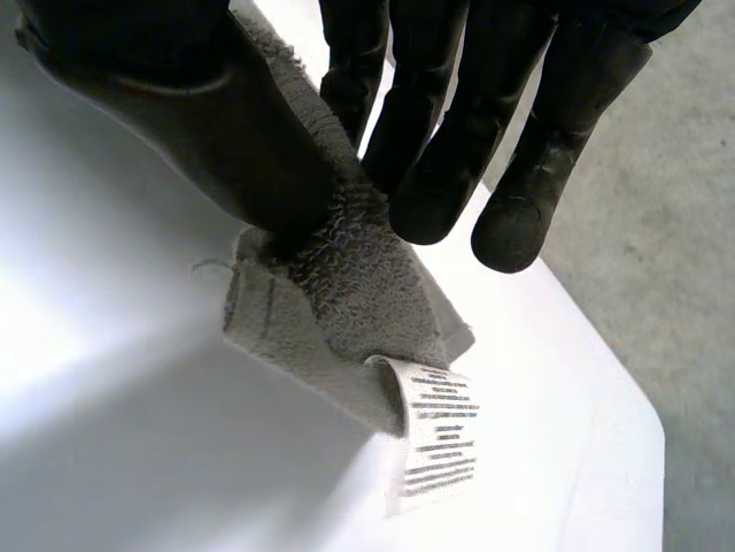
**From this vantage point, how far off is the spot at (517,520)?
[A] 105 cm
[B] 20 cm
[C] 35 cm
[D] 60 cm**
C

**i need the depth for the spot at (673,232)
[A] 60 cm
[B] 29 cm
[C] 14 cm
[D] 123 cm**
A

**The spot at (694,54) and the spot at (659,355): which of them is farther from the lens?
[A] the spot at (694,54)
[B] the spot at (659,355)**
B

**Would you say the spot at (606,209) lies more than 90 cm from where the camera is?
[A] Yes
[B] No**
B

